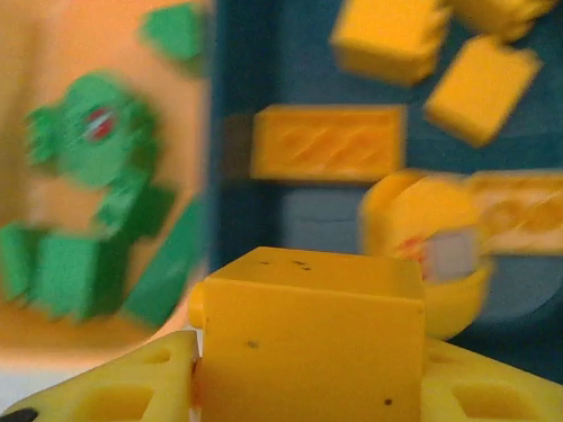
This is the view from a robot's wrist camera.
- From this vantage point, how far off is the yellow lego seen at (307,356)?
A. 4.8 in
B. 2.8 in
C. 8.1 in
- B
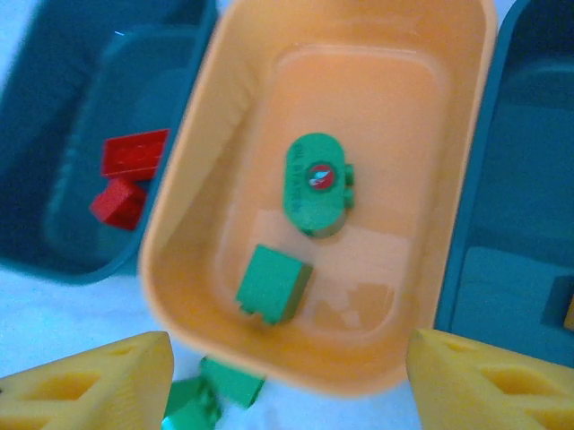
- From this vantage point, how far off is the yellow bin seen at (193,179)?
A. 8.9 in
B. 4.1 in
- A
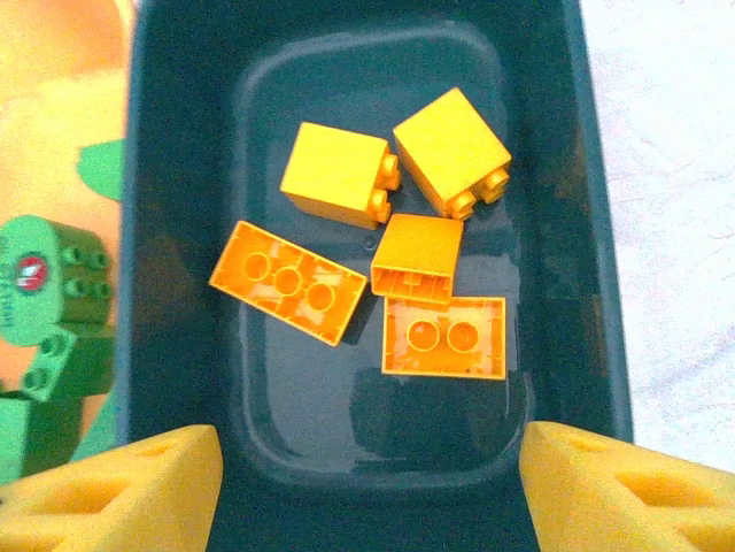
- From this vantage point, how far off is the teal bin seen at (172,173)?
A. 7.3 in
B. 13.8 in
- A
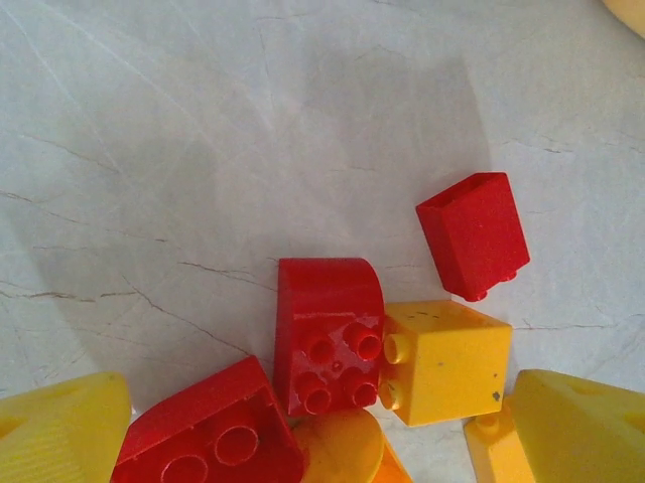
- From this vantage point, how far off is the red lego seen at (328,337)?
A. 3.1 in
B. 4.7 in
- B
